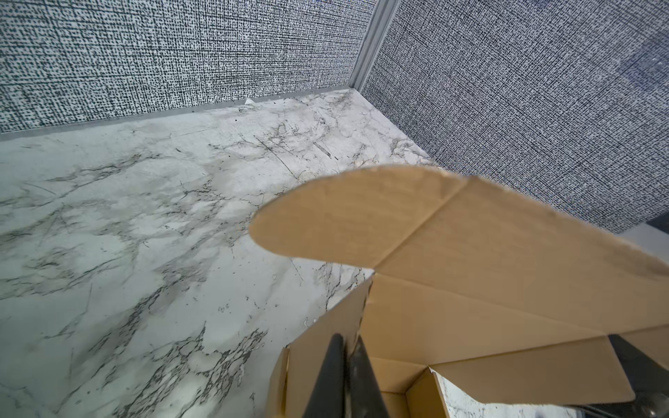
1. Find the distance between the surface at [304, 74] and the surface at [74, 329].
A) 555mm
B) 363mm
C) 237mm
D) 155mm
A)
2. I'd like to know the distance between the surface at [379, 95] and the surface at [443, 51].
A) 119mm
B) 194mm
B)
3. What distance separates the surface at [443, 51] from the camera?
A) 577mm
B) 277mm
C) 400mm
A)
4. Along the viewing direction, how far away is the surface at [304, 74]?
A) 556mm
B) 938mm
A)
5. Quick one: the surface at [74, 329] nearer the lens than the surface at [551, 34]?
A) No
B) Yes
B)
